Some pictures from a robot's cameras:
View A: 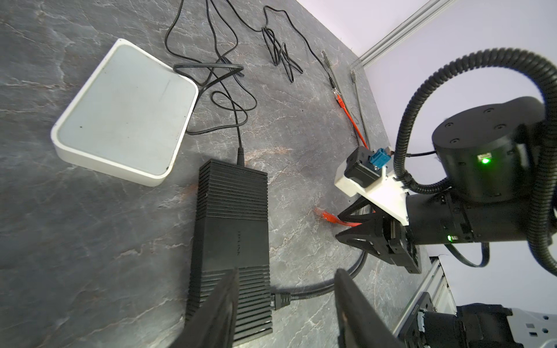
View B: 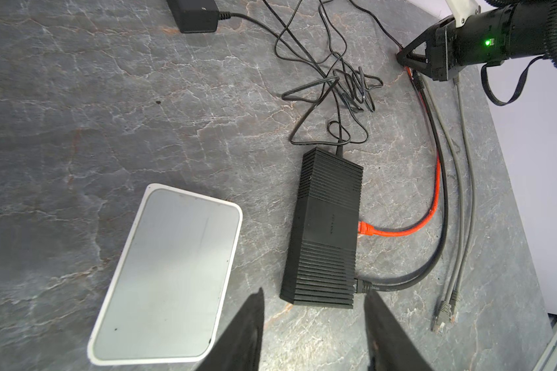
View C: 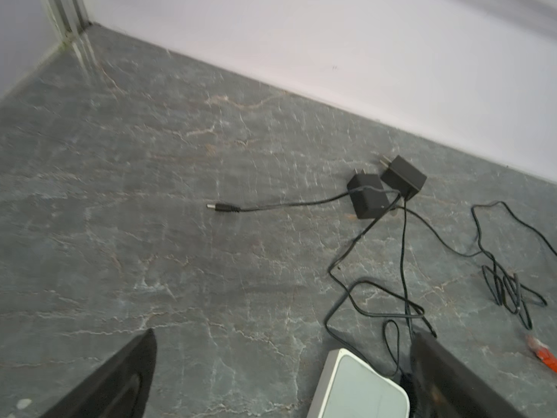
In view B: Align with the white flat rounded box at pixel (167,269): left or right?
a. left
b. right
a.
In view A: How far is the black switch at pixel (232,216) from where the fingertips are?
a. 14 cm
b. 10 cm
b.
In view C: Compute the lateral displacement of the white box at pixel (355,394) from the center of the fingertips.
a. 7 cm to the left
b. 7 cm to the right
b.
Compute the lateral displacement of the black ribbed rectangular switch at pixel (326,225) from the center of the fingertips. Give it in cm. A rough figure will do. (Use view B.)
2 cm to the right
